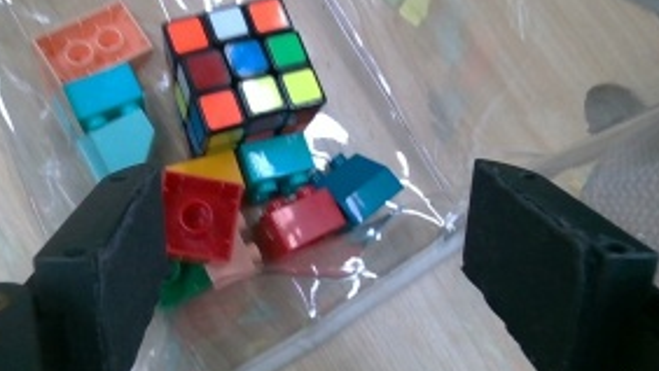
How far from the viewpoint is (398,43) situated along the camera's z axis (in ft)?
1.019

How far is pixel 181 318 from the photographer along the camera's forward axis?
0.232 m

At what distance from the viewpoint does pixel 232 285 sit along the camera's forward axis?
241 millimetres

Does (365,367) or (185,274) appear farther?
(365,367)

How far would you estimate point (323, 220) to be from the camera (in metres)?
0.231

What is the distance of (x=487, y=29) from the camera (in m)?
0.335

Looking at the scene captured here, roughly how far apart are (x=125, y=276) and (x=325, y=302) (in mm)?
185

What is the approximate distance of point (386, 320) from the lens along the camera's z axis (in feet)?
0.857

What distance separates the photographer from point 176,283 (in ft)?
0.701

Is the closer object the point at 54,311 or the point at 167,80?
the point at 54,311

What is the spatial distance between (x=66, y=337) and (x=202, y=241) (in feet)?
0.421

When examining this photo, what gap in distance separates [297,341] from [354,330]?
3.1cm

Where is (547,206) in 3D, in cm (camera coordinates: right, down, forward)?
(3.4, 0.3, 8.4)

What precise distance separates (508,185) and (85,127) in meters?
0.187

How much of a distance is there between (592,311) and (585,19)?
0.346 metres

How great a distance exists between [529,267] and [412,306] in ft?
0.619

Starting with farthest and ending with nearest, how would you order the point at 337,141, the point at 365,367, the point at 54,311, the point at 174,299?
1. the point at 337,141
2. the point at 365,367
3. the point at 174,299
4. the point at 54,311

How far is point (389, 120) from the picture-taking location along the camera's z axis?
11.57 inches

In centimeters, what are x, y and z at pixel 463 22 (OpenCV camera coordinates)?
(8.5, -10.5, 33.0)

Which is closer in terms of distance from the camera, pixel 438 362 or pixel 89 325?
pixel 89 325

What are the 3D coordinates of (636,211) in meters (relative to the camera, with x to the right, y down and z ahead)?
(0.058, 0.005, 0.103)

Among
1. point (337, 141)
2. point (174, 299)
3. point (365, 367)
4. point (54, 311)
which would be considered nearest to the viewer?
point (54, 311)

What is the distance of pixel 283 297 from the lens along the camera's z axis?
0.813 feet
